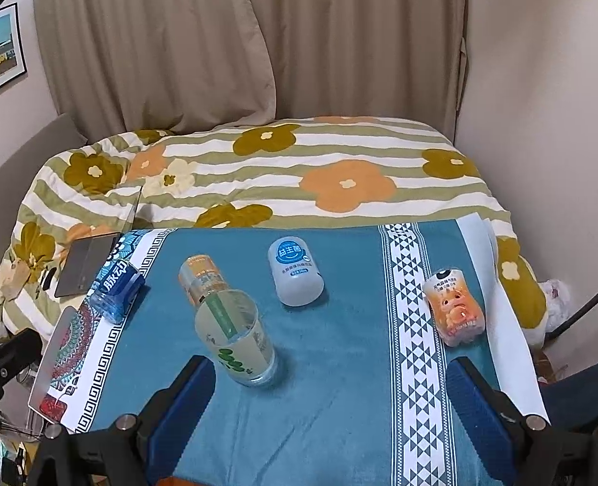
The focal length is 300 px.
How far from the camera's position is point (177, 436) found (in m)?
0.072

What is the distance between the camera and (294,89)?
134.0 cm

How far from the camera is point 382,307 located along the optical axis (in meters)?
0.371

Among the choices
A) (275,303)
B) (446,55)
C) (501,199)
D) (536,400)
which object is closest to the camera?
(536,400)

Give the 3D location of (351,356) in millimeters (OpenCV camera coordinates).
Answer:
(61, 134, 327)

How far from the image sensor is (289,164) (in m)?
1.008

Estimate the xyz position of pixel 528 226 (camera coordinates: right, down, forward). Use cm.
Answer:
(77.1, -8.2, 77.5)

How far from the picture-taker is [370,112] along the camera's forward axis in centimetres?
139.0

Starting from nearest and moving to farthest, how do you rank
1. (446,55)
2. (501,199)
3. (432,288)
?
(432,288) < (501,199) < (446,55)

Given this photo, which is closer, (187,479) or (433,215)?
(187,479)

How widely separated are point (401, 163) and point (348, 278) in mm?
703

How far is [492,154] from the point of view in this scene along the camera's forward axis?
0.979 m

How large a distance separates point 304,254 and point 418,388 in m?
0.217

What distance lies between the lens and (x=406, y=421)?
25.9cm

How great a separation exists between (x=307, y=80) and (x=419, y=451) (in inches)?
58.65

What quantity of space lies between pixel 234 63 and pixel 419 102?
3.081 ft

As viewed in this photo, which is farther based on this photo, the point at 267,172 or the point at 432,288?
the point at 267,172

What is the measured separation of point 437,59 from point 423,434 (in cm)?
153.8

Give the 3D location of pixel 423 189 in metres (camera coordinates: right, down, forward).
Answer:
(0.376, -0.171, 0.837)

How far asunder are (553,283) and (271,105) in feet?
4.258

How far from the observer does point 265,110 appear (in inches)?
50.44

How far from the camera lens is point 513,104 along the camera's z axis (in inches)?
30.35

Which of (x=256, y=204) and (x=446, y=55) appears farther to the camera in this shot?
(x=446, y=55)
